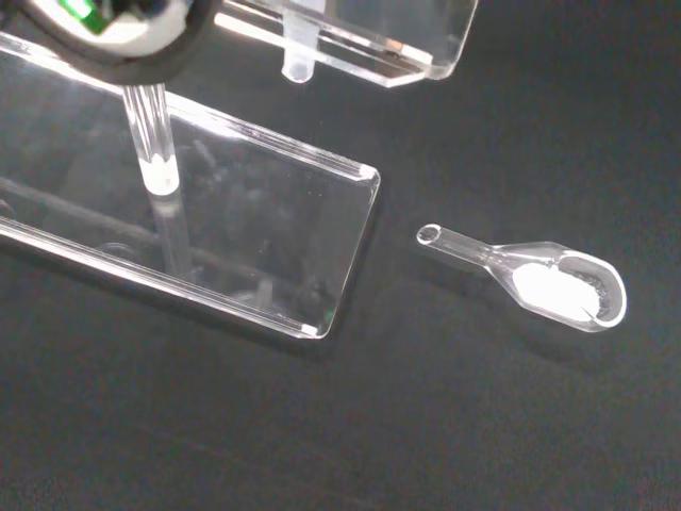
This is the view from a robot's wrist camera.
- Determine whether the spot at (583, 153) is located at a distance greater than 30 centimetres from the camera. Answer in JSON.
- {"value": true}
